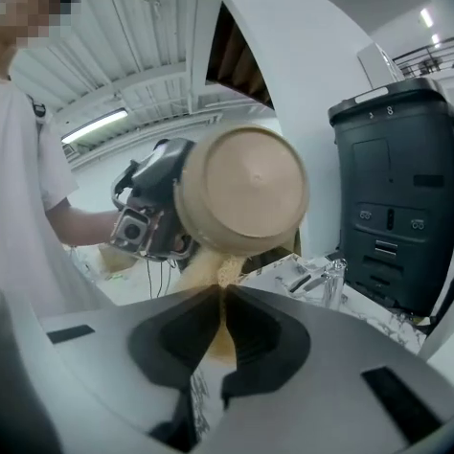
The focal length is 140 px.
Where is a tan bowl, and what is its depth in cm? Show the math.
Location: (240, 194)
Edges: (222, 132), (260, 252)
Size in pixels = sqrt((260 - 222)^2 + (252 - 132)^2) = 126 px
Real size: about 7.2 cm
Depth = focal length * real size / size in pixels = 140 * 7.2 / 126 = 8.0 cm
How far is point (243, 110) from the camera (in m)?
3.06
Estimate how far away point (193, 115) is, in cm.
261.6
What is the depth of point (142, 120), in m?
2.35
